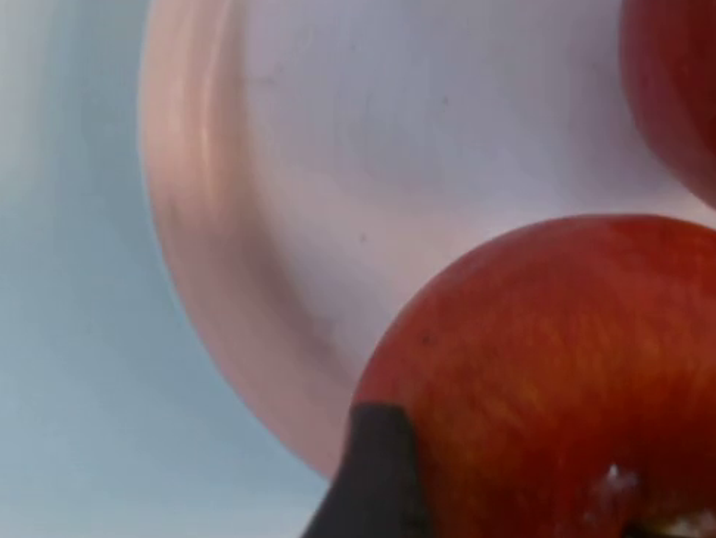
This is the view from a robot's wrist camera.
**Is the point at [204, 16] in excess of 20 inches from the lens?**
Nope

**Tell me how far into the scene the point at [143, 420] sits, measured from the camera.**
It's roughly 8.9 inches from the lens.

**Please report the distance between the lens and the point at [148, 479].**
9.0 inches.

**Measure the point at [148, 479] to the pink plate at [285, 173], straight line.**
Estimated: 3.4 inches.

**please estimate depth for the pink plate at [285, 173]**
It's about 8.5 inches away.

**How far off is the point at [108, 332] from whoever took this picture?**
Roughly 8.8 inches.

**From where the camera sits, does the point at [682, 99] lie nearer than the point at [71, 108]?**
Yep

